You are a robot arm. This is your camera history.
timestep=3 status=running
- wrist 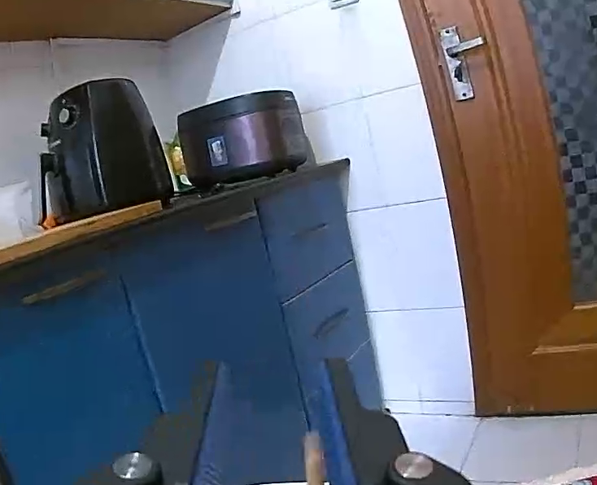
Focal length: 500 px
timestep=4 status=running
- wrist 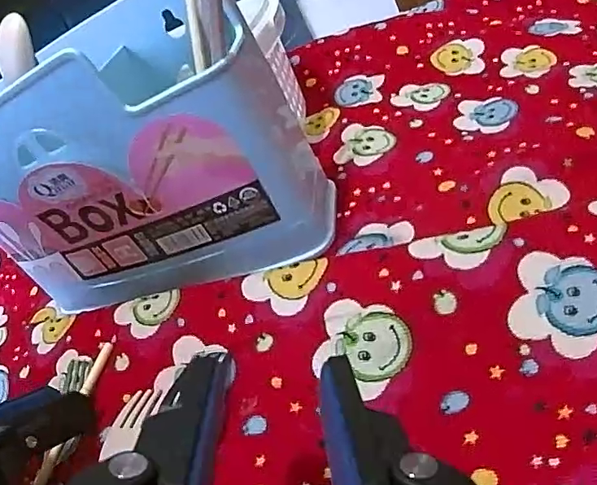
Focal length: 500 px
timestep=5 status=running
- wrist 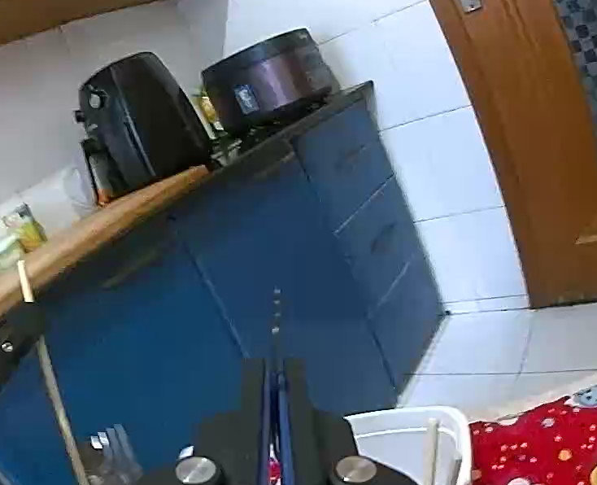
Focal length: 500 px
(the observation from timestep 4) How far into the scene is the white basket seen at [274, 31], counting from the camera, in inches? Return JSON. {"estimate_in": 10.9}
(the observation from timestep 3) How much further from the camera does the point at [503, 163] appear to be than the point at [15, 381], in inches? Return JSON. {"estimate_in": 22.4}
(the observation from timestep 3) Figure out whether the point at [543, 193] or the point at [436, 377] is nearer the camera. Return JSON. {"estimate": "point at [543, 193]"}
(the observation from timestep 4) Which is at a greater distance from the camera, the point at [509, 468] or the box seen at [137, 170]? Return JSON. {"estimate": "box seen at [137, 170]"}
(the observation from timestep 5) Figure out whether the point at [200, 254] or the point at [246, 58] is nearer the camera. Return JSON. {"estimate": "point at [200, 254]"}
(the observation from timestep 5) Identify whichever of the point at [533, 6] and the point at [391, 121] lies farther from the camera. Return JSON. {"estimate": "point at [391, 121]"}
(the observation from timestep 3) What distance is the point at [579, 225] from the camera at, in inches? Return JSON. {"estimate_in": 42.3}
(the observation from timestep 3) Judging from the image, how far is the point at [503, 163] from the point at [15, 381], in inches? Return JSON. {"estimate_in": 43.3}
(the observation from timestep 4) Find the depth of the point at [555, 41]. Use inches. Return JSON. {"estimate_in": 10.9}
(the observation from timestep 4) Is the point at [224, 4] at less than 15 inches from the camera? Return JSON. {"estimate": true}
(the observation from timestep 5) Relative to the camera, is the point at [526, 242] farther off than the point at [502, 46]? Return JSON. {"estimate": true}
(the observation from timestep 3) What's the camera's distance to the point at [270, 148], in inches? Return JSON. {"estimate_in": 45.9}
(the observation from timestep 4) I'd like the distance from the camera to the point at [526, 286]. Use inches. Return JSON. {"estimate_in": 6.3}
